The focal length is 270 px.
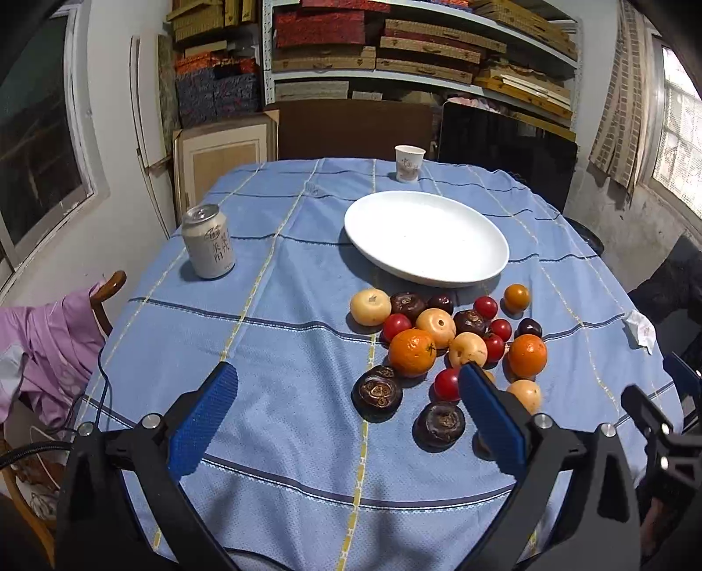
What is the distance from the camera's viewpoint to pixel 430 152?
1.30 m

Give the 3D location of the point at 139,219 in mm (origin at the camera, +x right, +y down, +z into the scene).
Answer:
(-1111, -376, 1094)

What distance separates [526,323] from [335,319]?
0.23 meters

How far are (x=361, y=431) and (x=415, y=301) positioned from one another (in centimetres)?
15.1

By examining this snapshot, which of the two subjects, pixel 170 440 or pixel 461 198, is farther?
pixel 461 198

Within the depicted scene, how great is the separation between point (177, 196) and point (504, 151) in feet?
6.25

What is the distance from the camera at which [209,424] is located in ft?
0.26

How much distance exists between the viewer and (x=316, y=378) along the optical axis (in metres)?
0.24

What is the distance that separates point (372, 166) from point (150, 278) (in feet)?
1.96

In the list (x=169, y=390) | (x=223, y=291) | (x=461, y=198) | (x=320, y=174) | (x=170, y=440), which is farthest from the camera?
(x=320, y=174)

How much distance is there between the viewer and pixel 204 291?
32.4 cm

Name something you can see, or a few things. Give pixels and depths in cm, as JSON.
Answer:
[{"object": "blue tablecloth", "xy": [263, 351], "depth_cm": 26.4}, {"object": "paper cup", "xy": [409, 163], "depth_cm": 56.6}, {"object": "drink can", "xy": [209, 242], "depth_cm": 30.5}, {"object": "empty white plate", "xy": [425, 237], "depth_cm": 41.4}]

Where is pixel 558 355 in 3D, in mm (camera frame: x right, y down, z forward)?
(263, 81, 252)

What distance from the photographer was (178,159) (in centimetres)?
120.0

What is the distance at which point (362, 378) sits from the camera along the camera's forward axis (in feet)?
0.74

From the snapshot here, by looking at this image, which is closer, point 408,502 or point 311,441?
point 408,502

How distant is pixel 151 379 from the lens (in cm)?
22.2

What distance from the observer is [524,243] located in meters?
0.42
